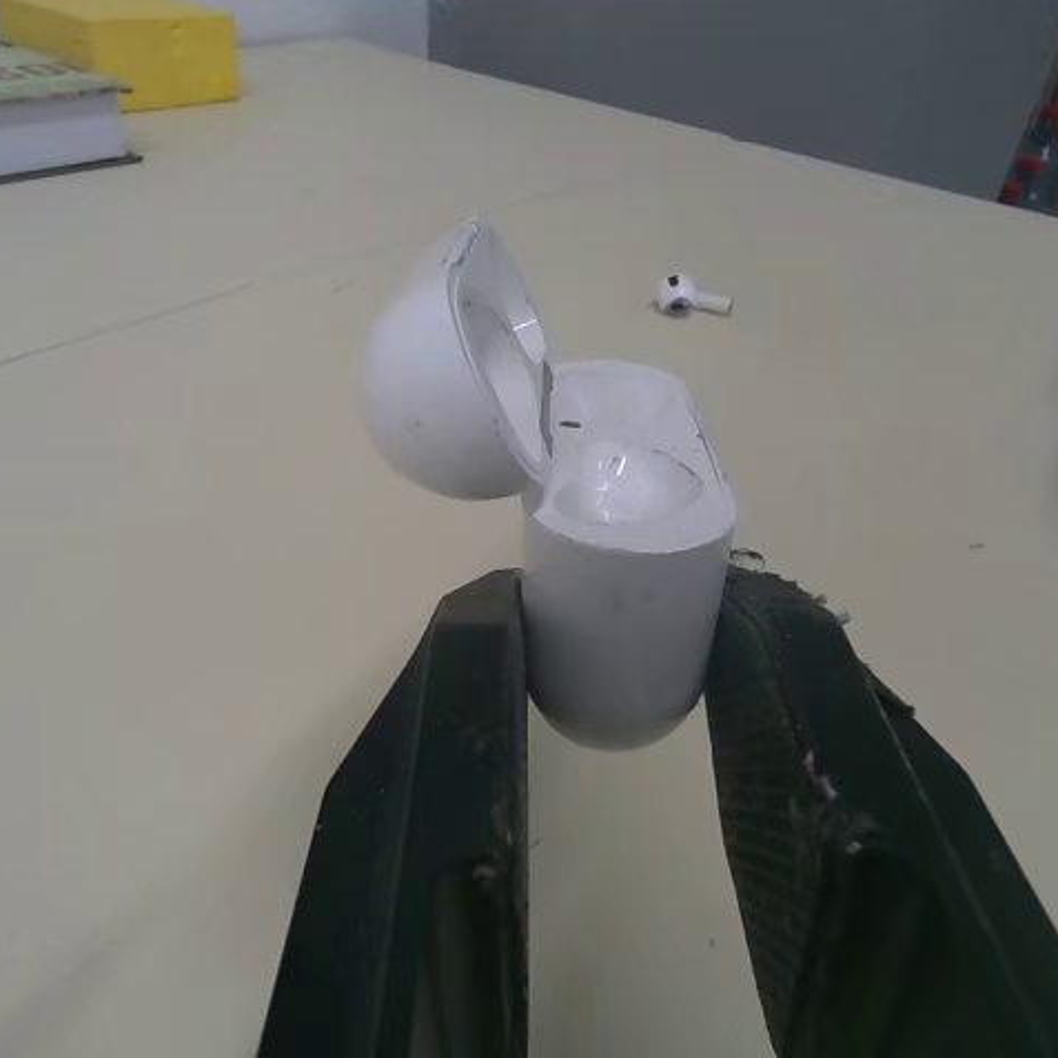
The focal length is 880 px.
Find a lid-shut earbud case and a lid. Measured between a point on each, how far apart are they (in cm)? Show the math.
Lid-shut earbud case: pixel (599, 442), depth ≈ 8.8 cm
Lid: pixel (458, 353), depth ≈ 7.8 cm
Difference in the image plane ≈ 1.5 cm
Depth difference = 8.8 − 7.8 = 1.0 cm
Total distance = √(difference in the image plane² + depth difference²) = √(1.5² + 1.0²) = 1.8 cm
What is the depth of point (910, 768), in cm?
6.5
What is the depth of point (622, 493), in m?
0.083
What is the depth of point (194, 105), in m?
0.563
